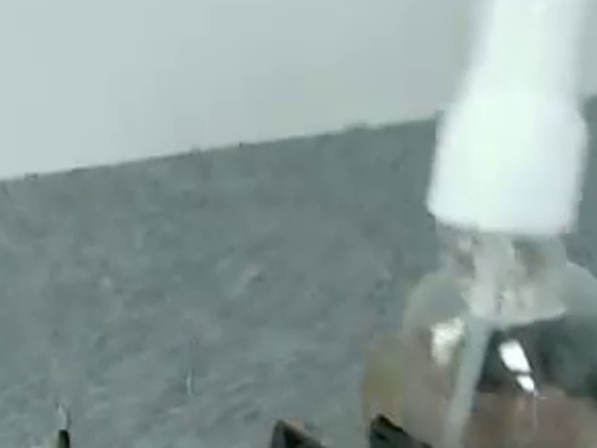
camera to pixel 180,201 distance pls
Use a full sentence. The camera sees pixel 180,201 at a depth of 46.6 cm.
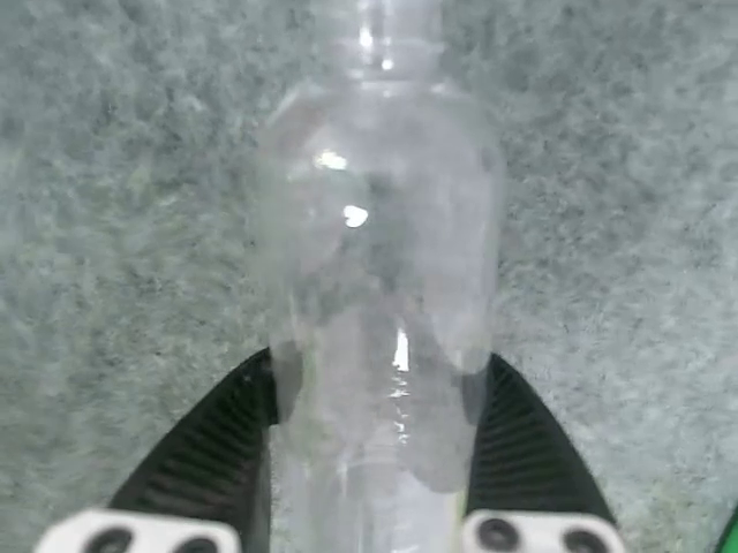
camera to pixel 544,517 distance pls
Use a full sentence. The camera sees pixel 544,517 at a depth of 7.9 cm.
